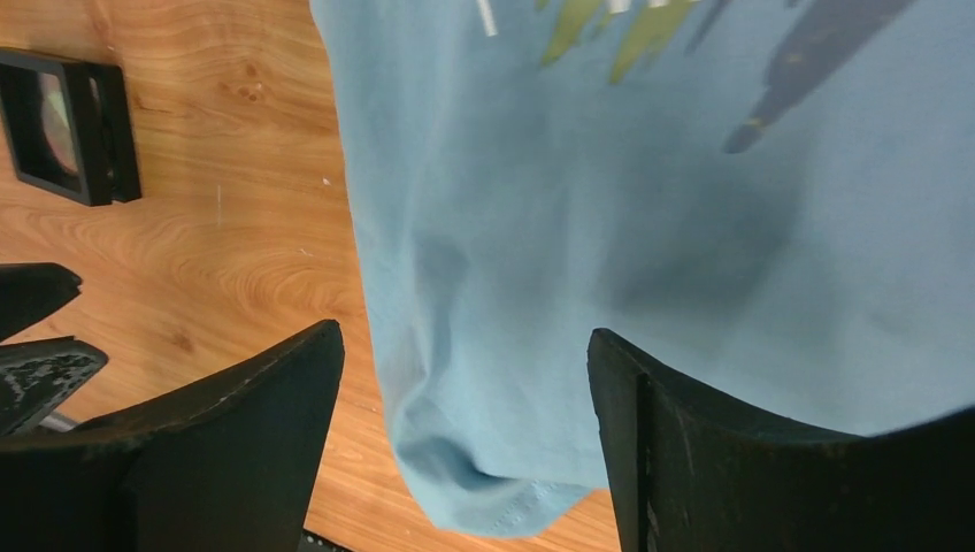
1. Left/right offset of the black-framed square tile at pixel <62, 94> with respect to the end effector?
left 19.4 cm
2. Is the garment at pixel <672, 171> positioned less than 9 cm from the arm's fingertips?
yes
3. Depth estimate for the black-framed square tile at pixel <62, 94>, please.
23.2 cm
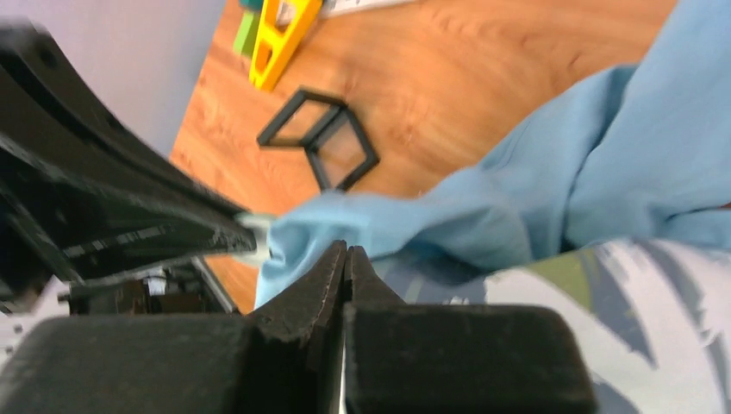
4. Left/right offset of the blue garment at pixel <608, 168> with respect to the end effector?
right 13.0 cm
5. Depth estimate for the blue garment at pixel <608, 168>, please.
18.4 cm
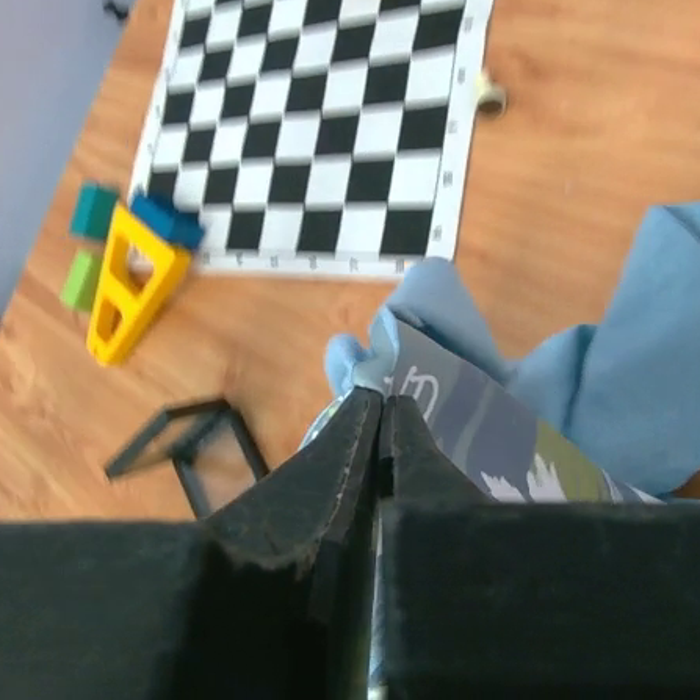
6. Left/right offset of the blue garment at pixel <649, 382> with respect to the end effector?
right 12.7 cm
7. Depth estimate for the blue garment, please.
34.2 cm
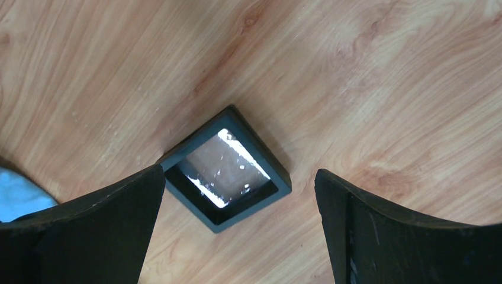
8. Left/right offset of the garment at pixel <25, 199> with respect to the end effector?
left 17.3 cm
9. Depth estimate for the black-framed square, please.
18.4 cm
